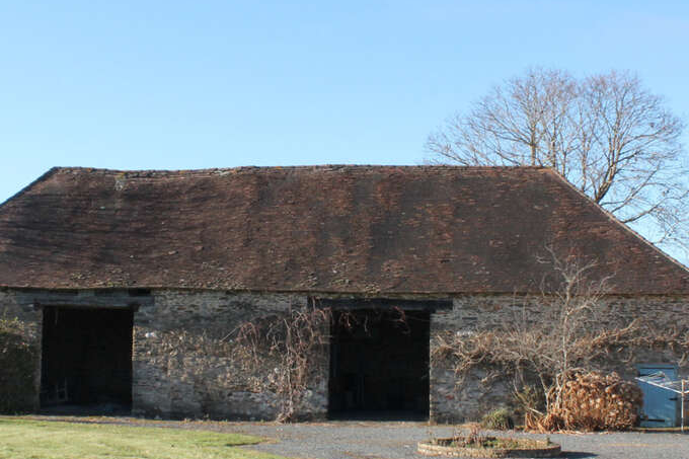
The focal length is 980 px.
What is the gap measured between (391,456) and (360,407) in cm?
1152

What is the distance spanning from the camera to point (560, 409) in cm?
1966

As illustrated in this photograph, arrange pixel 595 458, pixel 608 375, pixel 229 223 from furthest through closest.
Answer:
pixel 229 223, pixel 608 375, pixel 595 458

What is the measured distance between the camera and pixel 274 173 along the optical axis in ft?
85.1

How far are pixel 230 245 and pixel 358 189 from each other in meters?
4.00

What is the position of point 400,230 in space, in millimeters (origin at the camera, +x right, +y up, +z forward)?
(1320, -28, 23229)

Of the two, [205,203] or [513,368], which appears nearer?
[513,368]

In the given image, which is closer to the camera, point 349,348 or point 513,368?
point 513,368

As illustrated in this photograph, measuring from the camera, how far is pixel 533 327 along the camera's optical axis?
68.0ft

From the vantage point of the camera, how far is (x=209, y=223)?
23.8m

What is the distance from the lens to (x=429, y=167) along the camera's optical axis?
2584cm

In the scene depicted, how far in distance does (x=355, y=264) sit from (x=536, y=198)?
526 centimetres

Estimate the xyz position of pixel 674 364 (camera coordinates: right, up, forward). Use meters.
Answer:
(6.91, -2.83, 20.80)

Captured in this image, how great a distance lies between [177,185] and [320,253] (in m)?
5.39

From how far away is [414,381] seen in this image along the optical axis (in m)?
25.9

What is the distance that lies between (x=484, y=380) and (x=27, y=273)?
10.4m

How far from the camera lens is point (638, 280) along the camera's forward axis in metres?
21.0

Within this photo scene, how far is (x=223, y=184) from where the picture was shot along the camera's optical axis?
84.0ft

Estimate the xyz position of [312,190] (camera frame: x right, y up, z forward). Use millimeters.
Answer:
(-819, 978, 25068)

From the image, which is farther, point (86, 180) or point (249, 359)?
point (86, 180)

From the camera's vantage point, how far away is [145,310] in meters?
21.5

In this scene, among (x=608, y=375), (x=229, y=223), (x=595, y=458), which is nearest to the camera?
(x=595, y=458)

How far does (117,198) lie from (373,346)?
25.5 feet
